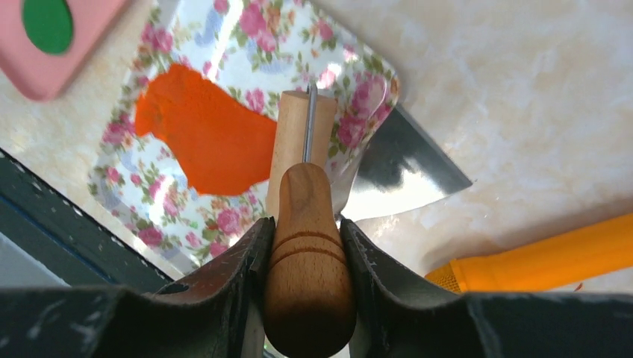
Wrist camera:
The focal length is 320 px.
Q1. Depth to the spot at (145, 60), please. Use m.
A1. 0.297 m

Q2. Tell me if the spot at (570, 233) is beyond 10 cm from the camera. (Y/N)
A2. Y

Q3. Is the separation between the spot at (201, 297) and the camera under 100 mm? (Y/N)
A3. Y

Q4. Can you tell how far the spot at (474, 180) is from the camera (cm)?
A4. 25.6 cm

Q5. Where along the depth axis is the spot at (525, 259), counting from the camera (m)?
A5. 0.237 m

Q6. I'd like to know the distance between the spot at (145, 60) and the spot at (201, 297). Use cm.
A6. 30.3 cm

